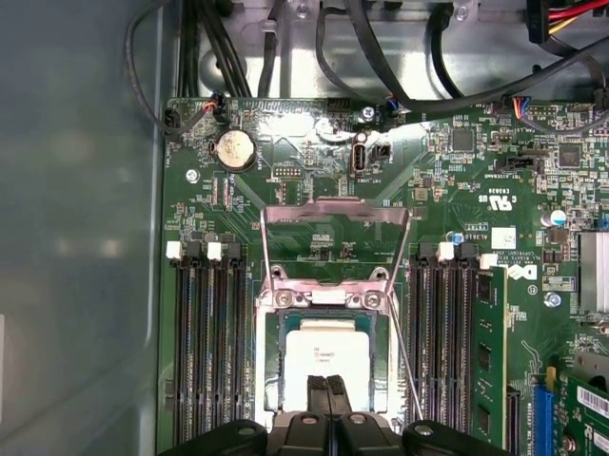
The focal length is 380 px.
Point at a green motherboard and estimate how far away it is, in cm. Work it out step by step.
Position in the image: (501, 199)
Opposite edges: (162, 274), (583, 278)
Size in pixels = √((583 - 162)² + (278 - 274)²) = 421 px
True size ≈ 22.6 cm
Distance from the camera = focal length · true size / size in pixels = 380 · 22.6 / 421 = 20.4 cm
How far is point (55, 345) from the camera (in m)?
0.12
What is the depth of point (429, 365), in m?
0.20
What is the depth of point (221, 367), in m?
0.20
